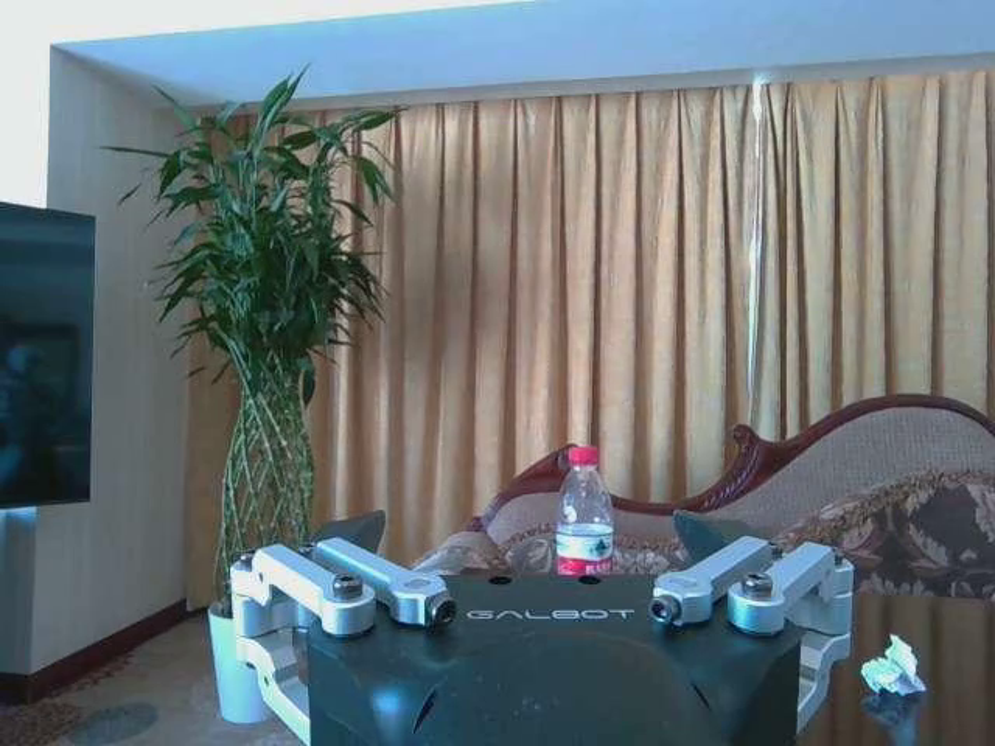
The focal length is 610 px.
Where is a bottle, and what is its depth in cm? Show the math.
Pixel: (583, 510)
Opposite edges: (558, 512), (611, 512)
Apparent size = 611 - 558 = 53 px
Real size ≈ 5.8 cm
Distance from the camera = focal length × real size / apparent size = 610 × 5.8 / 53 = 66.8 cm
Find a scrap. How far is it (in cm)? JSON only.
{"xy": [893, 664], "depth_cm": 55.1}
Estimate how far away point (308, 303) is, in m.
2.02
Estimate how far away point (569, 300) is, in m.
2.63
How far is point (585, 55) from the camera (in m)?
2.23
